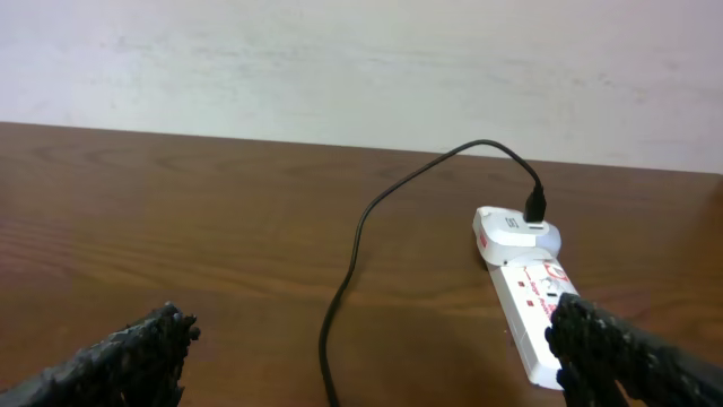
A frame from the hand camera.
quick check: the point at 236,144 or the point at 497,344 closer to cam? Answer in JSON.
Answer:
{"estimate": "point at 497,344"}
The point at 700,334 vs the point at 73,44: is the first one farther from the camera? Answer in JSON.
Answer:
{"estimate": false}
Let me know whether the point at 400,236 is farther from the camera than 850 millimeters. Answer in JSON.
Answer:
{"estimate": false}
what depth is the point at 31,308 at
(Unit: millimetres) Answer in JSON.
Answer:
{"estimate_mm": 302}
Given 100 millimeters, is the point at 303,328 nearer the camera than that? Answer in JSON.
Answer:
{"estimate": false}
